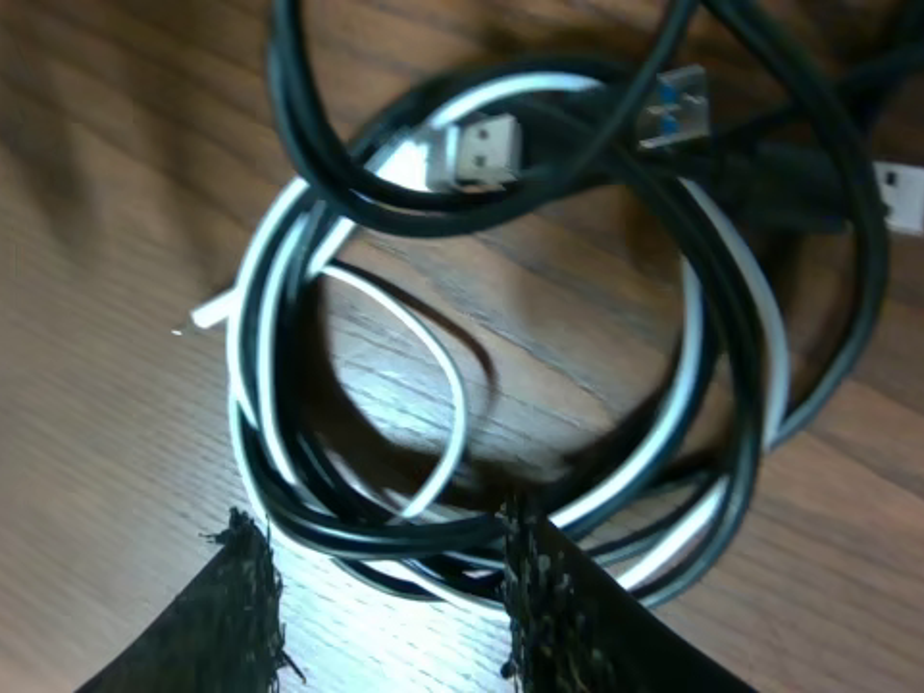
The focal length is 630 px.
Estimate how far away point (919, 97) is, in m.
0.12
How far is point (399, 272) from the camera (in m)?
0.16
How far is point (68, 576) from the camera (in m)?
0.22
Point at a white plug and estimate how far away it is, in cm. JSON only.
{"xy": [907, 181], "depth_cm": 11.9}
